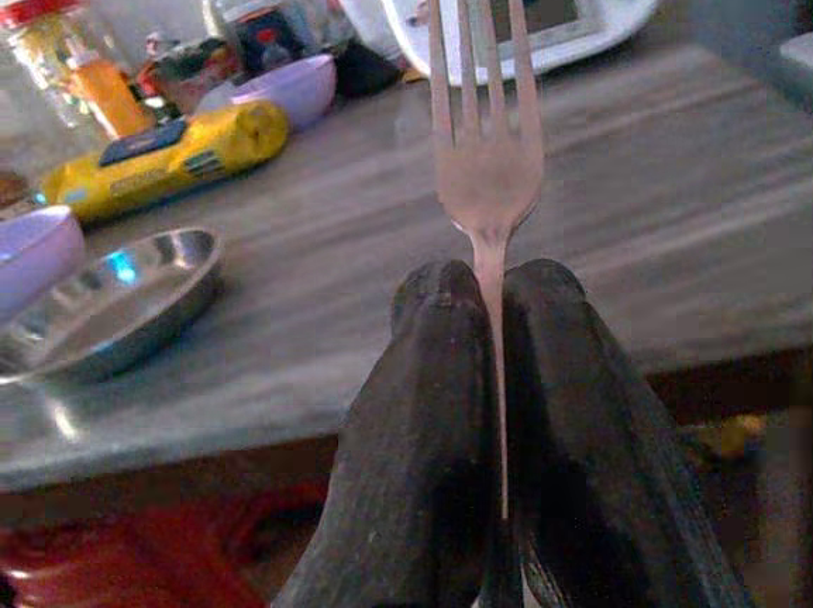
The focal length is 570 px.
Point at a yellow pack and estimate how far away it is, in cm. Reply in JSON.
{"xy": [212, 147], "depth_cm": 56.8}
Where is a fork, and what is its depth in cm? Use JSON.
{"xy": [489, 171], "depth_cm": 11.4}
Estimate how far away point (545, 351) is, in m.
0.07
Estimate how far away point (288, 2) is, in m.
0.80
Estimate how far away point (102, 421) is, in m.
0.30
